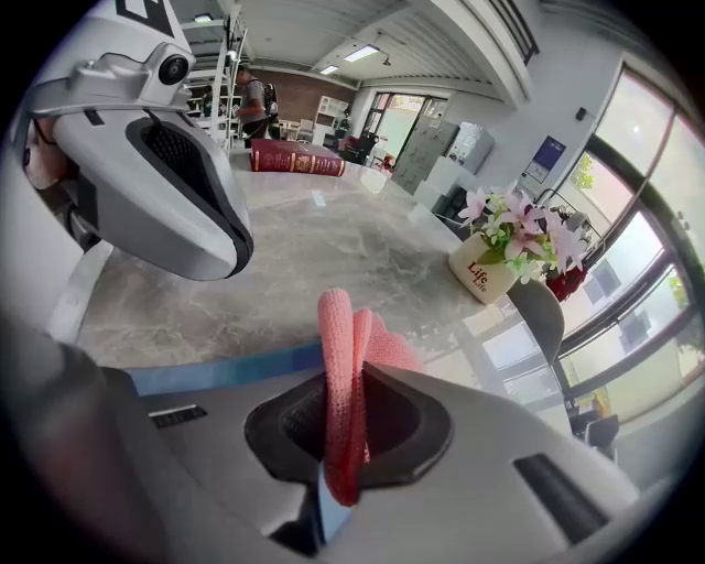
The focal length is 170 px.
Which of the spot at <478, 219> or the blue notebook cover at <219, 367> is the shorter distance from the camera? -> the blue notebook cover at <219, 367>
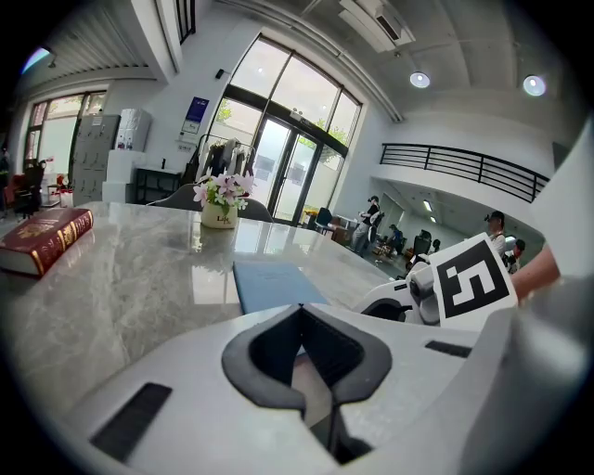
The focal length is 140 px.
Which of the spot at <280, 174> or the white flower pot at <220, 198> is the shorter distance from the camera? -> the white flower pot at <220, 198>
